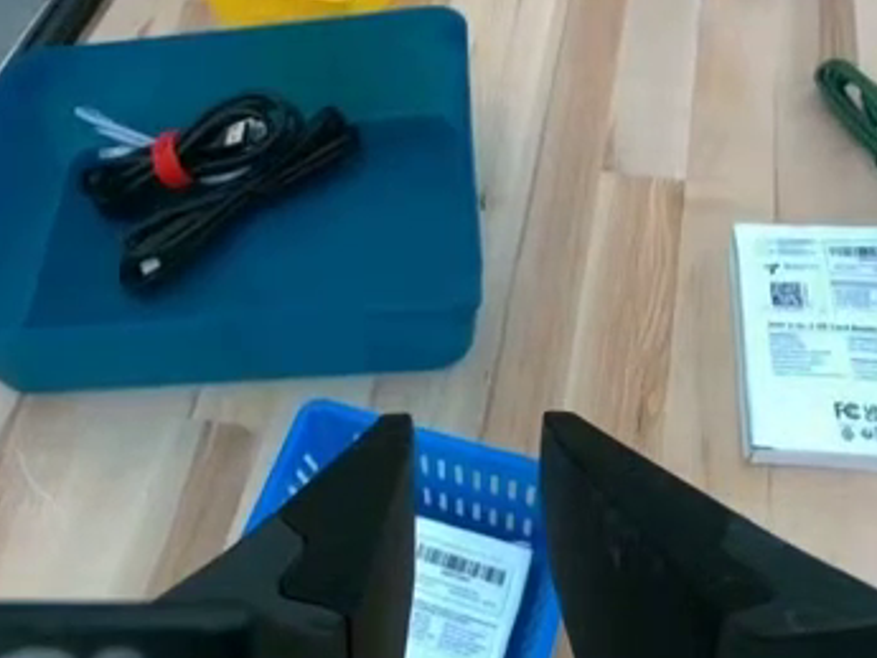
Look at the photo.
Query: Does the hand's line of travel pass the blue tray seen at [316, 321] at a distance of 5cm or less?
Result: Nope.
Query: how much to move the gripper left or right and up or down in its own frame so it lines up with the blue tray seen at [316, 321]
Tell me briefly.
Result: Shift 5.1cm to the left and 6.9cm down.
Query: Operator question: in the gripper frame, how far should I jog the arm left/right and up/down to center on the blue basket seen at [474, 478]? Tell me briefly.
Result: Move the gripper 1.3cm to the right and 11.1cm down.
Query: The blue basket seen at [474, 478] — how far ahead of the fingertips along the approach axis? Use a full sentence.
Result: The forward distance from the fingertips along the tool axis to the blue basket seen at [474, 478] is 17.4cm.
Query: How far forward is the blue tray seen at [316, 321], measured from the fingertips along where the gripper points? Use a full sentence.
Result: The blue tray seen at [316, 321] lies ahead of the gripper tips, along the gripper axis, by 22.9cm.
